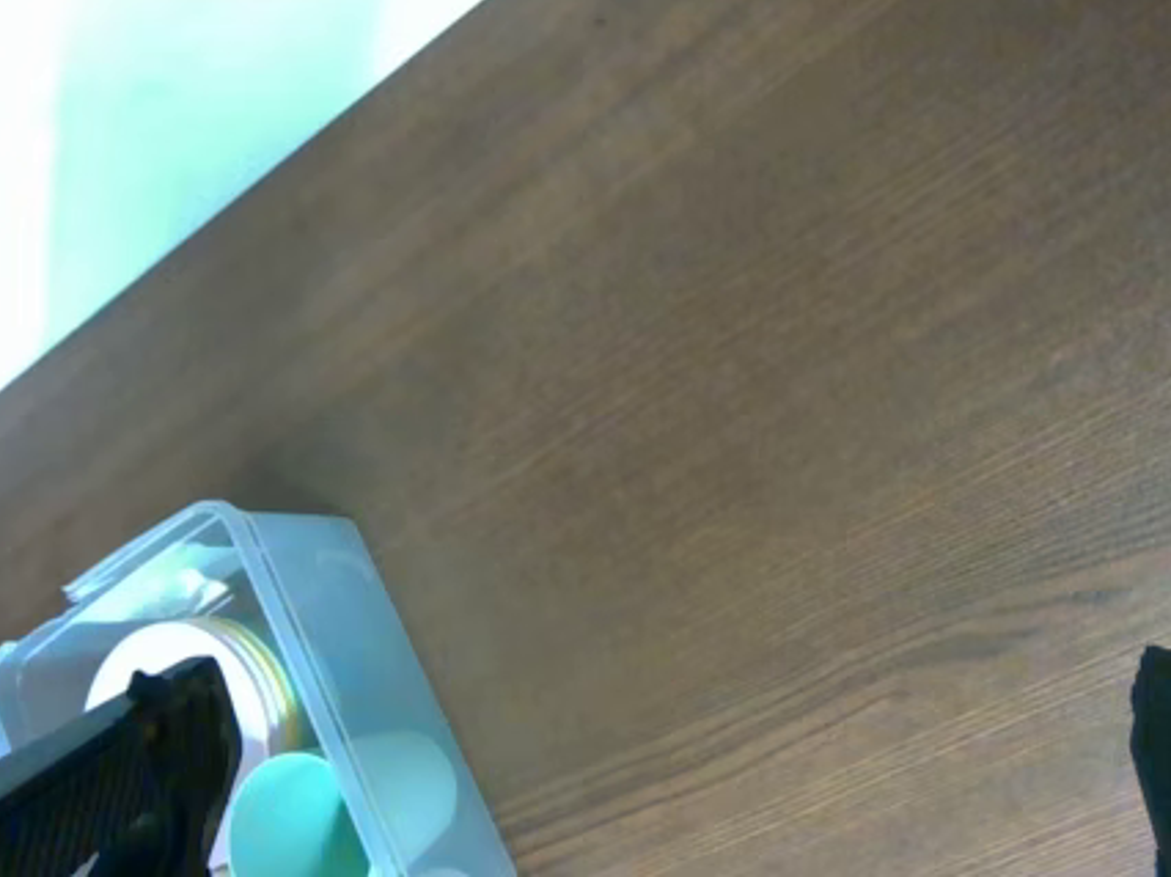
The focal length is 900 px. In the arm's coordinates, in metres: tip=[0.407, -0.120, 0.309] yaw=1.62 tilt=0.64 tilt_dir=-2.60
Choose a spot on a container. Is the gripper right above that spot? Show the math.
Container: at (259, 570)
Where the gripper would land: (904, 546)
Gap right in the picture ≈ -0.272 m
Gap up in the picture ≈ -0.014 m
Picture right, in the arm's axes = (cos(yaw), sin(yaw)) = (cos(1.62), sin(1.62)) = (-0.049, 0.999)
Picture up, in the arm's axes = (-sin(yaw), cos(yaw)) = (-0.999, -0.049)
Move = gap right × picture right + gap up × picture up = -0.272 × (-0.049, 0.999) + (-0.014) × (-0.999, -0.049) = (0.027, -0.271) m
Goal = tip + move = (0.407, -0.120) + (0.027, -0.271) = (0.434, -0.391) m
Length of the move = √(0.027² + (-0.271)²) = 0.272 m
Lined up (within 0.02 m)? 0.272 ≥ 0.02, so no
